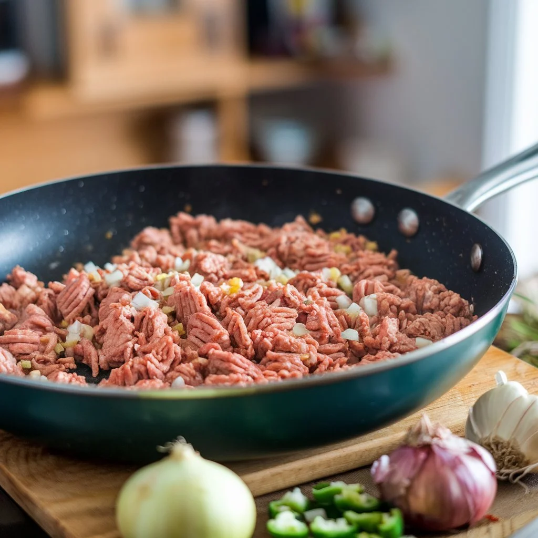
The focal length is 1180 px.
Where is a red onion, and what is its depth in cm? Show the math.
Pixel: (437, 478)
Endpoints: (375, 461), (494, 495)
Span in the image = sqrt((494 - 375)**2 + (495 - 461)**2) = 124 px
True span ~ 6.3 cm
Depth = focal length * true span / span in the image = 1180 * 6.3 / 124 = 60.0 cm
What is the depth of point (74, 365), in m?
0.727
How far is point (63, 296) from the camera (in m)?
0.788
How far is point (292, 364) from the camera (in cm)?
68.8
